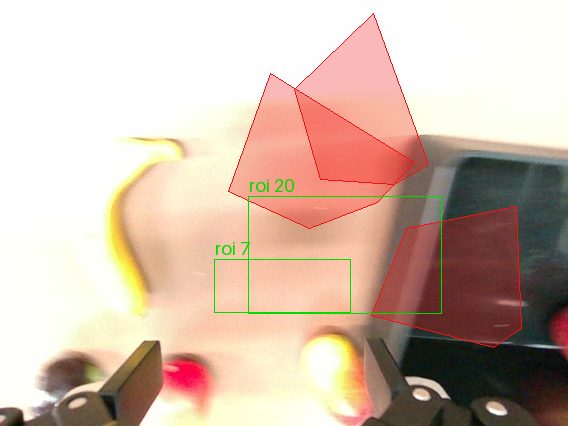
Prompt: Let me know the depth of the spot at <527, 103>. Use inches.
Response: 11.1

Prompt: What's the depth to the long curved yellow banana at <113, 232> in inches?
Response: 12.5

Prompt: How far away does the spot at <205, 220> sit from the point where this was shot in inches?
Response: 13.0

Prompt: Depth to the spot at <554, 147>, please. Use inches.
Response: 11.6

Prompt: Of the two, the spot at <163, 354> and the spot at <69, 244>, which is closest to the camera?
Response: spot at <69, 244>

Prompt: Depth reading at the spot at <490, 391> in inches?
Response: 13.1

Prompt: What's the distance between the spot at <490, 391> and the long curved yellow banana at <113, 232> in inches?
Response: 15.4

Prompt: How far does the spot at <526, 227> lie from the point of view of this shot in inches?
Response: 12.8

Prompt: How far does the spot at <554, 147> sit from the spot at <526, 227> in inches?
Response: 3.0

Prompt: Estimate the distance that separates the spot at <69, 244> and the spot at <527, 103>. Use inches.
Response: 17.3

